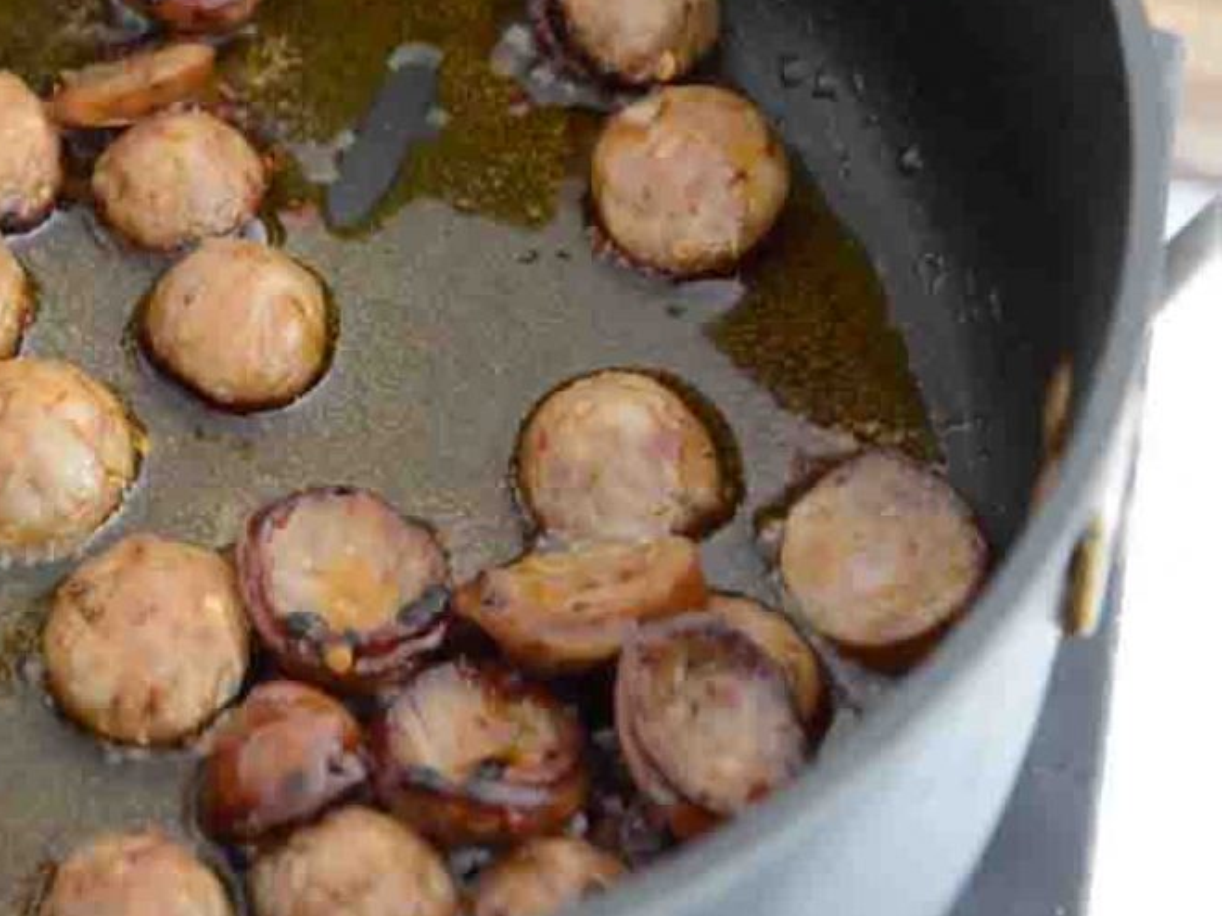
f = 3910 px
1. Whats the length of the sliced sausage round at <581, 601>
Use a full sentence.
A ruler laid along the sliced sausage round at <581, 601> would read about 1.2 inches.
